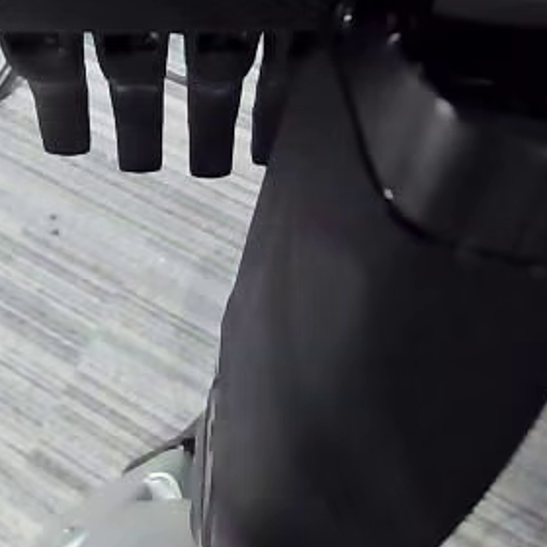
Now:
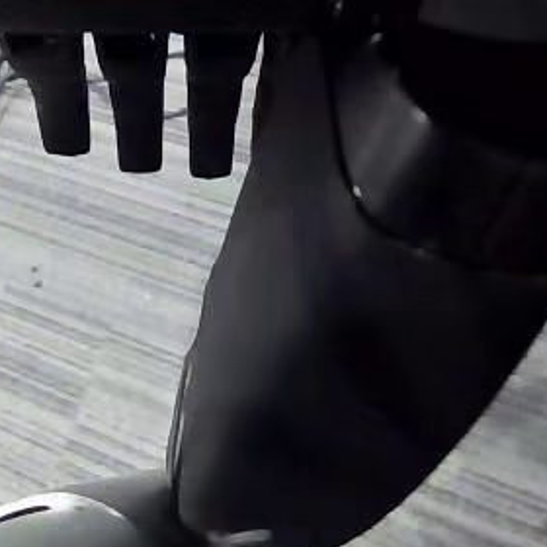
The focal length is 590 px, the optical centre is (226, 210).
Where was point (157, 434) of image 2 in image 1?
[154, 393]
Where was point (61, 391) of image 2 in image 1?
[66, 338]
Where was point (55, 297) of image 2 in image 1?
[71, 248]
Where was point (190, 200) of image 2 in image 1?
hidden
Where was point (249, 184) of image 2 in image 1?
on the gripper
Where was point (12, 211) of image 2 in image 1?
[37, 157]
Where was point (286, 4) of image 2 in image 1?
on the gripper
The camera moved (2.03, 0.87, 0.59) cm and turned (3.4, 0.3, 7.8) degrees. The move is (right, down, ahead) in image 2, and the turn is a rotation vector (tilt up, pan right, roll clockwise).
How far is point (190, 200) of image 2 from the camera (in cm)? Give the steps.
Same point in image 1: hidden, so can't triangulate
Depth by eye ≈ 67.9 cm
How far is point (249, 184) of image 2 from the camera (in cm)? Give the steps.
Same point in image 1: it moves with the camera, so can't triangulate
Depth by eye ≈ 8.6 cm
